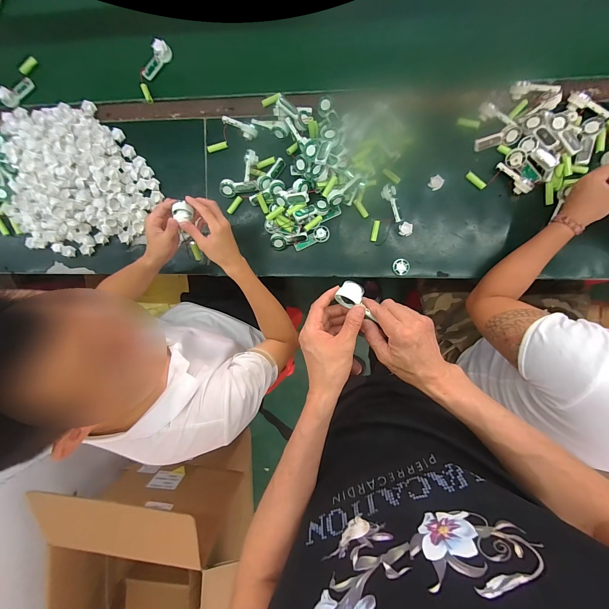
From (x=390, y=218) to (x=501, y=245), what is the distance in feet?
0.91

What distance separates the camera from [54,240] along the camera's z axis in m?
0.78

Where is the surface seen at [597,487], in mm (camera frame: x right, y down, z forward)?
(326, 203, 313)

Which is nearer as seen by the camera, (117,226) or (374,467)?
(374,467)

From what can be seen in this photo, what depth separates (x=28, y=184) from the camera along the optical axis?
73.2 cm

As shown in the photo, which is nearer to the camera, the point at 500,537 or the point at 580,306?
the point at 500,537

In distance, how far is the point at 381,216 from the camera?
0.70 m

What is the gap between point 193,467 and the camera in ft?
3.74

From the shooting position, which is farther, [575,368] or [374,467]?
[575,368]

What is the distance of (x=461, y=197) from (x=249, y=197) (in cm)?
52.0

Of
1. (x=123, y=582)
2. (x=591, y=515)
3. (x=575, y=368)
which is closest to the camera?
(x=591, y=515)

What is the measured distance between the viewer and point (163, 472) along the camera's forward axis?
1.11m

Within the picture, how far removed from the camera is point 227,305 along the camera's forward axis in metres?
0.85

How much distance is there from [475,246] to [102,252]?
99.4 centimetres

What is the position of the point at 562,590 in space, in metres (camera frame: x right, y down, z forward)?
(0.167, 0.185, 0.182)

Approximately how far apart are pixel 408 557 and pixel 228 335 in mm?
700

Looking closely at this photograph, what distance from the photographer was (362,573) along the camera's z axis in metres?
0.23

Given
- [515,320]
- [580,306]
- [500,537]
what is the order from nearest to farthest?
[500,537]
[515,320]
[580,306]

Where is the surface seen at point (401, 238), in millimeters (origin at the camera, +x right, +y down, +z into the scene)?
(243, -166, 706)

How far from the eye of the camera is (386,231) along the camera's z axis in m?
0.71

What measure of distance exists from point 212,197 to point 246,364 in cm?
45.6

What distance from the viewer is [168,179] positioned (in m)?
0.75

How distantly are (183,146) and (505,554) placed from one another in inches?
36.24
